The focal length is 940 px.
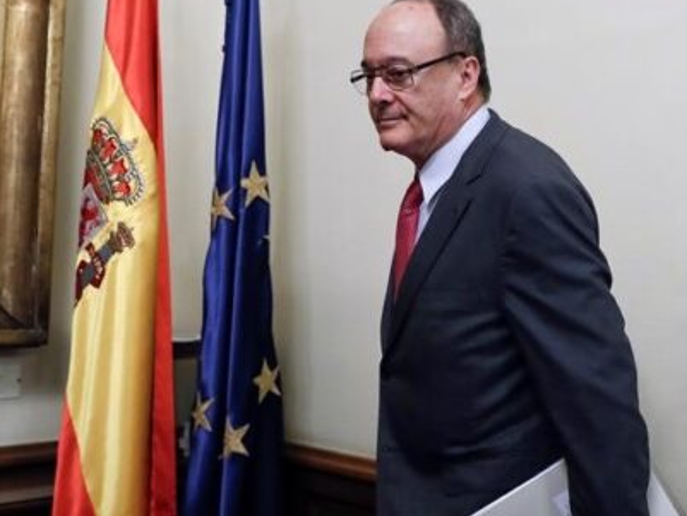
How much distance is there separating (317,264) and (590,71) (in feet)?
2.89

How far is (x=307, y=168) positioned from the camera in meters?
2.42

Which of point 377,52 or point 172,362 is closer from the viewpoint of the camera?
point 377,52

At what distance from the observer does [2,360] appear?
215cm

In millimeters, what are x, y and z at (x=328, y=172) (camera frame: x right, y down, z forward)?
(-38, -216, 2362)

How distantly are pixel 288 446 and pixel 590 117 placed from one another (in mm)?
1139

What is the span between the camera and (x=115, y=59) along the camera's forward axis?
209 cm

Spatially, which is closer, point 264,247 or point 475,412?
point 475,412

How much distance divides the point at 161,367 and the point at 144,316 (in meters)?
0.12

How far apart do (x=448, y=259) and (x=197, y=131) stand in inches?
52.7

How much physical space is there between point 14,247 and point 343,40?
93 cm

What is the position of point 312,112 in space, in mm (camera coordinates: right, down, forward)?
(-79, -374, 2409)

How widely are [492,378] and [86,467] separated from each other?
40.6 inches

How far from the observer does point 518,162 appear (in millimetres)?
1318

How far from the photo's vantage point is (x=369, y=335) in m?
2.23

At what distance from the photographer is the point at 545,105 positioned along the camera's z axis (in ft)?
6.13

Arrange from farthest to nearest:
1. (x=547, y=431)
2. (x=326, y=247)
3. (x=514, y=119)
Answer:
(x=326, y=247), (x=514, y=119), (x=547, y=431)

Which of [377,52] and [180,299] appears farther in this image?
[180,299]

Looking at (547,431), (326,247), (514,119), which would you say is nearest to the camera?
(547,431)

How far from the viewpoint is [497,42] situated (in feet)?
6.44

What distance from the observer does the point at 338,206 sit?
7.64ft

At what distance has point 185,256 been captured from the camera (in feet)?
8.18

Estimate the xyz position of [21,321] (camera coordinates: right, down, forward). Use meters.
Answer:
(-0.70, 0.14, 2.07)
